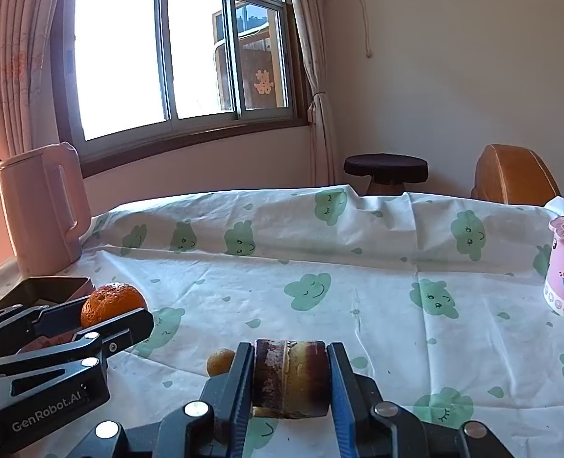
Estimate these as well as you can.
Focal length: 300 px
1. The point at (185,124) nearer to the lens than the point at (453,397)? Yes or no?
no
2. Estimate how far the point at (280,148) lies from the point at (185,124) in the physical scene. Answer in m.
approx. 0.78 m
3. what's the real distance the point at (528,391) to the point at (80,365)
Answer in m.
approx. 0.27 m
